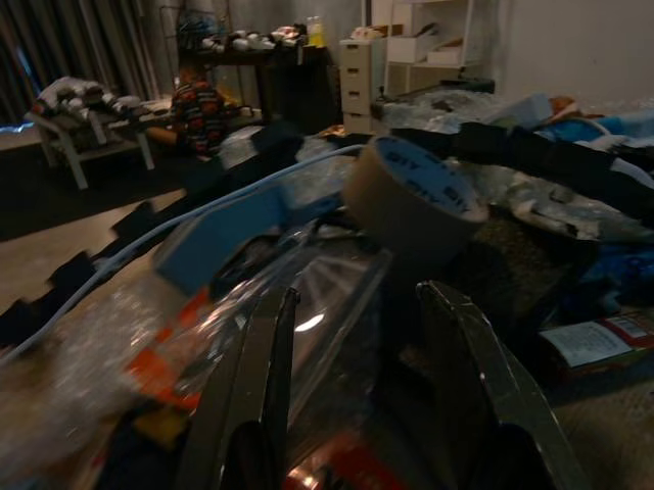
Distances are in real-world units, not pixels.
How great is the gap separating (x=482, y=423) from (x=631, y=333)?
0.217 metres

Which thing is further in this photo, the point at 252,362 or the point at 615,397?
the point at 615,397

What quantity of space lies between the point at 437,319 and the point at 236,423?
5.2 centimetres

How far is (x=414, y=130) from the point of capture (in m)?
0.335

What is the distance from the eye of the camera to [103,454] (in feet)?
0.620

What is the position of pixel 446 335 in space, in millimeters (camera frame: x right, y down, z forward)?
(24, 20, 91)

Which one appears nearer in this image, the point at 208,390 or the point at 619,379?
the point at 208,390

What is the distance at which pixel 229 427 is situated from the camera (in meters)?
0.064

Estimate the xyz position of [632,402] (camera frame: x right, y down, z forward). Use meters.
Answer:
(0.154, 0.082, 0.215)

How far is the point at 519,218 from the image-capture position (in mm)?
318

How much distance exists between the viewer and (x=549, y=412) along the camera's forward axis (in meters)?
0.066

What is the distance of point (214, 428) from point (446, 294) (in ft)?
0.190

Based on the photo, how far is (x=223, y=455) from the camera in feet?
0.200

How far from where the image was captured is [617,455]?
194mm

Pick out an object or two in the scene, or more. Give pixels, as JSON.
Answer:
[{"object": "clear plastic wrapper", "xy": [245, 317]}]

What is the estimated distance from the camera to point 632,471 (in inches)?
7.38

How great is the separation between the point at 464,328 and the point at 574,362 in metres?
0.174
